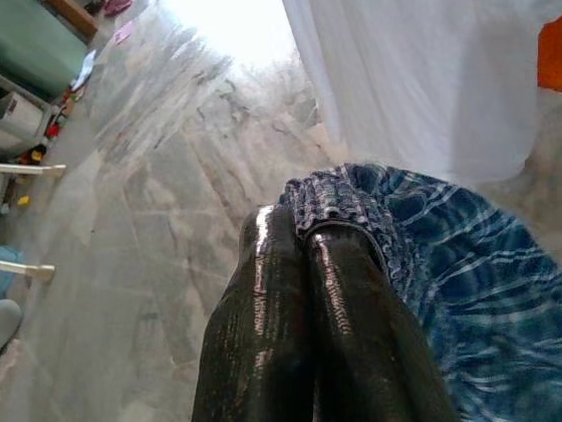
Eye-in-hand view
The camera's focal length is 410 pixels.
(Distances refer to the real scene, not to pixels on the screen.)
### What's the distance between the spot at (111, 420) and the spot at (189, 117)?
About 94 cm

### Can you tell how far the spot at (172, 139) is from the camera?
About 139 cm

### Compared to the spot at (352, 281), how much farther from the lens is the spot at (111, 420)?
About 95 cm

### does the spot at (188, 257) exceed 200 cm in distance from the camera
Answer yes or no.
No

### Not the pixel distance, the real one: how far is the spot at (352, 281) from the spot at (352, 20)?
About 66 cm

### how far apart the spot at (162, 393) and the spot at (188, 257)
About 34 cm

